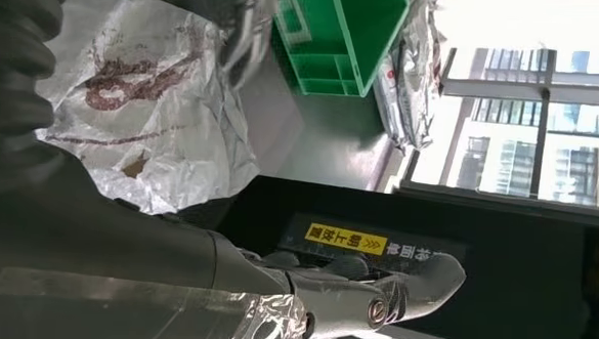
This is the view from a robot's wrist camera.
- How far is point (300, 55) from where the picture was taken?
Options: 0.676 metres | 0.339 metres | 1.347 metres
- 0.676 metres
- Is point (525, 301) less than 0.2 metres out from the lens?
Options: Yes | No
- No
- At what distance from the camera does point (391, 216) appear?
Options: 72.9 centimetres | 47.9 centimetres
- 47.9 centimetres
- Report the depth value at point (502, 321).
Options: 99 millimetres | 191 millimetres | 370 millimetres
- 370 millimetres
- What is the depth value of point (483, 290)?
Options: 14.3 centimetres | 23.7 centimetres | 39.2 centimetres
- 39.2 centimetres
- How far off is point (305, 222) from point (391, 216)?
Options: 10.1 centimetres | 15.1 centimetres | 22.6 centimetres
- 10.1 centimetres
